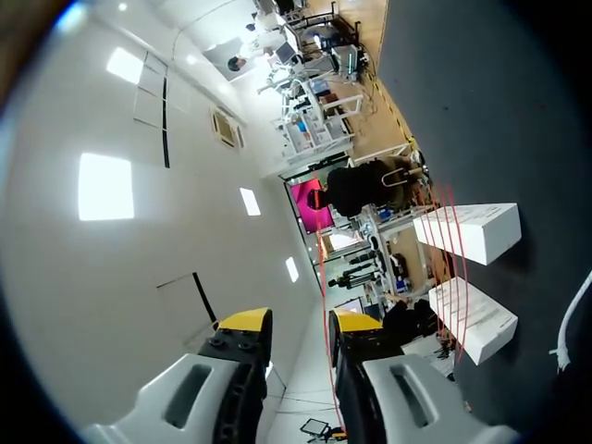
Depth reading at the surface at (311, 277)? 20.6 feet
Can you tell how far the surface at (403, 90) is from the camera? 1.2 feet
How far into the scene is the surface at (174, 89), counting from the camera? 6.7 feet
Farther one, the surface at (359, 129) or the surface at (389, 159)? the surface at (359, 129)
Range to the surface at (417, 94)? 1.1 feet
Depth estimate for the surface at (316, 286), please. 20.5 feet
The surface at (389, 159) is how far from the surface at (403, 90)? 4.3 feet
